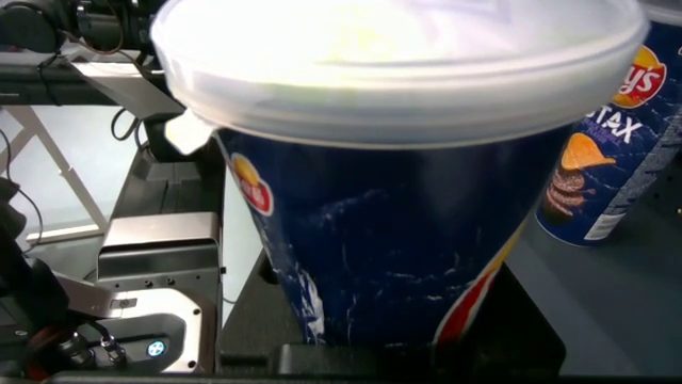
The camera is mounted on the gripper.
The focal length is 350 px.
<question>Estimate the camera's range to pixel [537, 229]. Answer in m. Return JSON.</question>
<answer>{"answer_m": 0.321}</answer>
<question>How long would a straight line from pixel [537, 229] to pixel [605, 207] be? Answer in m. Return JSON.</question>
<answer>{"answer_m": 0.060}</answer>
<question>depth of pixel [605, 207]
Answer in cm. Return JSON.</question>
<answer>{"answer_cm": 27.4}</answer>
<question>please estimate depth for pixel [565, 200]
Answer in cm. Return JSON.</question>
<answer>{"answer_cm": 29.1}</answer>
